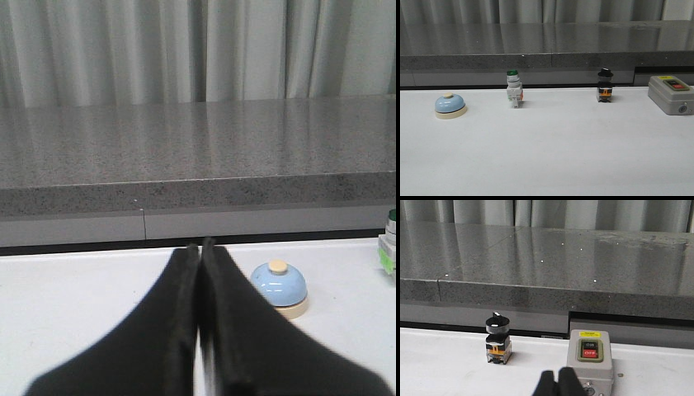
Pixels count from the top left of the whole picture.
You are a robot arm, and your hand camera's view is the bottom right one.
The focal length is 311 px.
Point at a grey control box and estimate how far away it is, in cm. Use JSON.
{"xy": [590, 371], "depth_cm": 37.7}
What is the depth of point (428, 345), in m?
0.515
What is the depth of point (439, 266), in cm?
59.6
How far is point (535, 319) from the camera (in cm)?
54.3
